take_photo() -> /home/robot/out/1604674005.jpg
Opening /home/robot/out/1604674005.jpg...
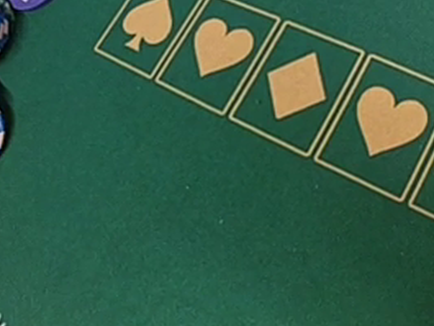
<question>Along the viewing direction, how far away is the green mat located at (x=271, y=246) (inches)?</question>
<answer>9.2</answer>
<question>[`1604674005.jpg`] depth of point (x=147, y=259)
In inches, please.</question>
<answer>9.9</answer>
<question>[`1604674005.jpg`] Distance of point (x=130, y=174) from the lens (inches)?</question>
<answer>10.5</answer>
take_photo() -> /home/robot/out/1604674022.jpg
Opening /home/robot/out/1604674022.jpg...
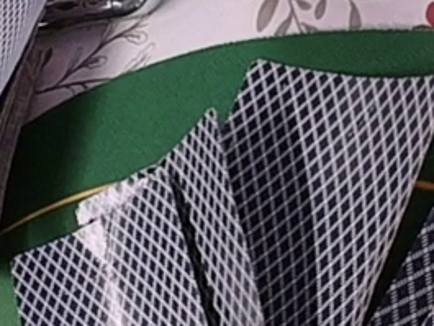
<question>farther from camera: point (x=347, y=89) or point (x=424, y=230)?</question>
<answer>point (x=347, y=89)</answer>
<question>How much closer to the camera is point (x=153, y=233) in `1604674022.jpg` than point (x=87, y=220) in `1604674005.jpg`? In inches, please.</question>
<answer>5.1</answer>
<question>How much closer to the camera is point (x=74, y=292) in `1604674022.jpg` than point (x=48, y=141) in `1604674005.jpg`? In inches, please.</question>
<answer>5.5</answer>
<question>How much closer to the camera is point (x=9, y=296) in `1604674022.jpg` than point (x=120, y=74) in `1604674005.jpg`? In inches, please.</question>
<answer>4.3</answer>
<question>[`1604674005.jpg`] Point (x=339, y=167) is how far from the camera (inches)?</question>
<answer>9.2</answer>
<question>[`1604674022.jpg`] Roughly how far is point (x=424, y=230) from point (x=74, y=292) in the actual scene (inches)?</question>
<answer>3.6</answer>
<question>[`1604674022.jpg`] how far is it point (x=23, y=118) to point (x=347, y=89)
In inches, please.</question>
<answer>4.5</answer>
